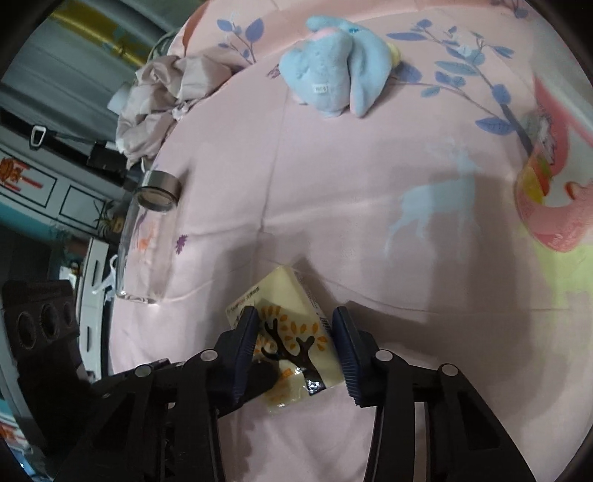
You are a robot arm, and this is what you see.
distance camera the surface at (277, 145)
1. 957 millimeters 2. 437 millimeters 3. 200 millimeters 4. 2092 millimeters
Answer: 3
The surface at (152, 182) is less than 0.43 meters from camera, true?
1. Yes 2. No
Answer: 1
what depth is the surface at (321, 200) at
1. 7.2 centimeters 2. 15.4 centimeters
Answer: 2
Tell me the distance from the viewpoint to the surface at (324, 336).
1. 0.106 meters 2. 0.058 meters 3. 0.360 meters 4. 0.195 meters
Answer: 1
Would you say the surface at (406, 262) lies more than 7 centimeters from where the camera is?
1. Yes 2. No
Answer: 1
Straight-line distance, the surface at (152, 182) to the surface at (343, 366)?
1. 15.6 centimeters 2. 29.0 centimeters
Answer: 2
